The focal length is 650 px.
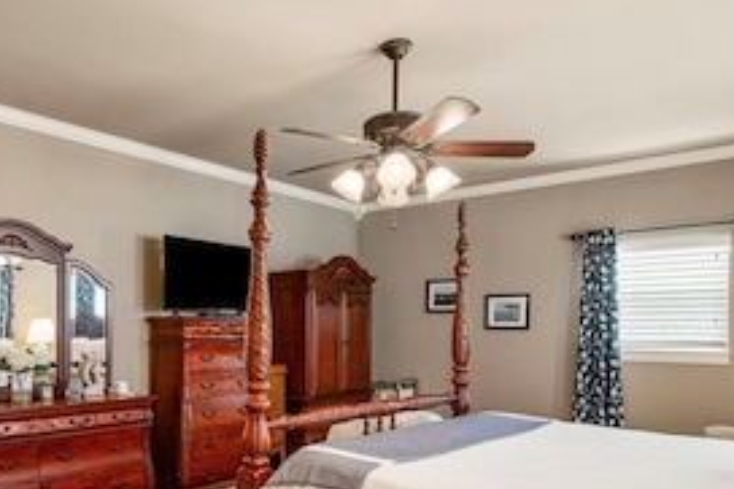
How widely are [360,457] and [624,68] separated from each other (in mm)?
2524

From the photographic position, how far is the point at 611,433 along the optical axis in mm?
3399

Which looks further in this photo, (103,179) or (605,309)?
(605,309)

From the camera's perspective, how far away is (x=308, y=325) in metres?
5.61

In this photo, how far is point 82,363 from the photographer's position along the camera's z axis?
408 centimetres

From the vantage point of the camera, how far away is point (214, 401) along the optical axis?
15.0 ft

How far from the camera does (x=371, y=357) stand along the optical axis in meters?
6.58

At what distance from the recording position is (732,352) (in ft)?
17.0

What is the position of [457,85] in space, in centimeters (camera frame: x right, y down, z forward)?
(43, -83, 386)

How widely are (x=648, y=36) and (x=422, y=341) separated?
368cm

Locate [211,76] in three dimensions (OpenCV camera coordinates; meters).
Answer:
(-0.87, -0.88, 3.55)

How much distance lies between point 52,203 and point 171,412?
166 centimetres

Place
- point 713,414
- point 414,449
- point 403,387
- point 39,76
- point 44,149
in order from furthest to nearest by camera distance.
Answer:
1. point 403,387
2. point 713,414
3. point 44,149
4. point 39,76
5. point 414,449

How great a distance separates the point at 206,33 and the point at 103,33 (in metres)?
0.47

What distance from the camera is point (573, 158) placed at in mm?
5481

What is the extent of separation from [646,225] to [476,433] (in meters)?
3.11

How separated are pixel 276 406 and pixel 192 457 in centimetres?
107

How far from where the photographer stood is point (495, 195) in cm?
620

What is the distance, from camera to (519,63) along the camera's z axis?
11.9 ft

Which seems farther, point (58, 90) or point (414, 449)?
point (58, 90)

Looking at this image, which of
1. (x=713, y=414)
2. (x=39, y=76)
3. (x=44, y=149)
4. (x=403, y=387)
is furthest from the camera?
(x=403, y=387)

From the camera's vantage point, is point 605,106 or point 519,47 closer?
point 519,47

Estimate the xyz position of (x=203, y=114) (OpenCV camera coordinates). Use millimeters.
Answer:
(-1071, -797, 4141)
